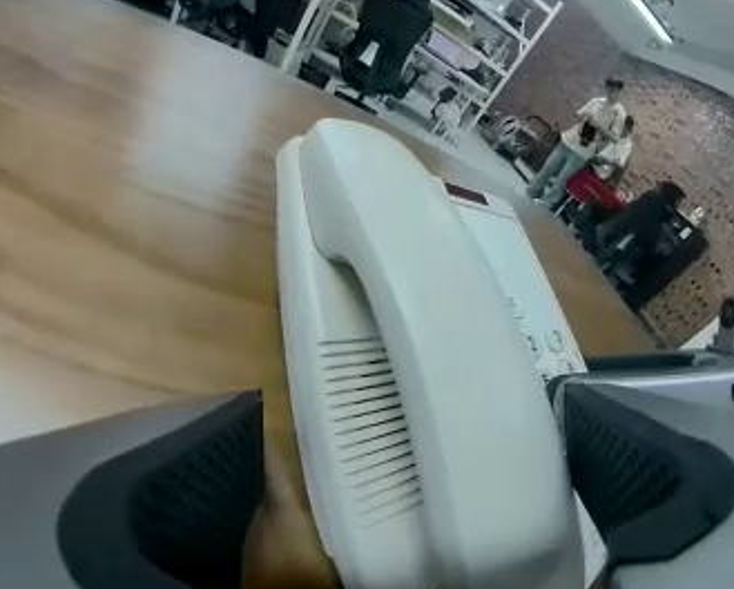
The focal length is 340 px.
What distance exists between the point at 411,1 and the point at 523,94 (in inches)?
171.61

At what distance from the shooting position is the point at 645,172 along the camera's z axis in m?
2.72

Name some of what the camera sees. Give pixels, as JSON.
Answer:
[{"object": "handset", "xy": [425, 387]}]

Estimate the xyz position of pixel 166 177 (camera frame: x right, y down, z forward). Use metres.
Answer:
(-0.121, -0.064, 0.181)

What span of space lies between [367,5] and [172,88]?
2.14 meters

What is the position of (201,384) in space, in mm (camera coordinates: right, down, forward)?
(-64, 37, 131)

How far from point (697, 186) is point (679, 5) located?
79.73 inches

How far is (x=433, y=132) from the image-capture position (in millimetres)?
3274

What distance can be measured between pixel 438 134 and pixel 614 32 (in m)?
2.74

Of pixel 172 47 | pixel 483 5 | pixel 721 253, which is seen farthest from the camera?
pixel 483 5

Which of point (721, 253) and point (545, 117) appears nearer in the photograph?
point (721, 253)

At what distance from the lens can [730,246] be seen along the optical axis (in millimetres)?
1913

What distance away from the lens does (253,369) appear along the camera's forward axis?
0.15 metres

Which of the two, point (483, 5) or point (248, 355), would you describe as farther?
point (483, 5)

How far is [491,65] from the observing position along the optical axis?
2.70 metres

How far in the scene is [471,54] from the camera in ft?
8.63

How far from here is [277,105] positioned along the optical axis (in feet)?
1.01

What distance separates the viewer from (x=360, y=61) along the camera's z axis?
182.9cm
